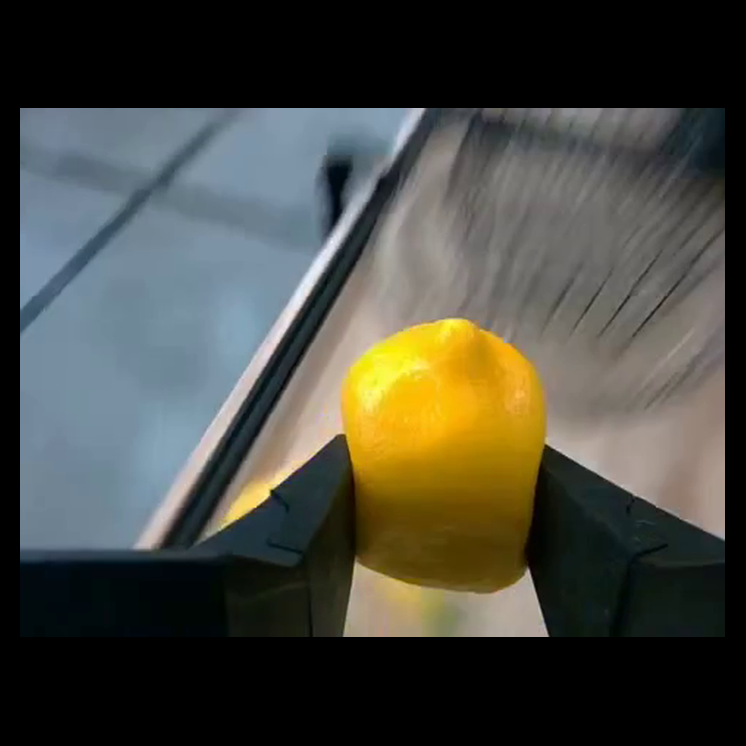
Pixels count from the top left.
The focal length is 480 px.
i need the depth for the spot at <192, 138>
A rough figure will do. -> Estimated at 2.1 m.
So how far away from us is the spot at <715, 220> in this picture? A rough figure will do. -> That's 0.5 m.
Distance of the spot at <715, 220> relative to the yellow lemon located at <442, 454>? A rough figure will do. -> Roughly 0.6 m.
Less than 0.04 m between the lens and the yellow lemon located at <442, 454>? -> no
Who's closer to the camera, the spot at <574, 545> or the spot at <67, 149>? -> The spot at <574, 545> is in front.
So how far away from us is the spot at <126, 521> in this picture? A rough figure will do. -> 1.2 m.
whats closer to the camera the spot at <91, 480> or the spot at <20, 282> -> The nearer one is the spot at <91, 480>.
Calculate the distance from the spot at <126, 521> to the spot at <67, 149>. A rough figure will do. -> I'd say 1.7 m.
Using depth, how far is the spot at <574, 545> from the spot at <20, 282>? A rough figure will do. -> Looks like 2.0 m.
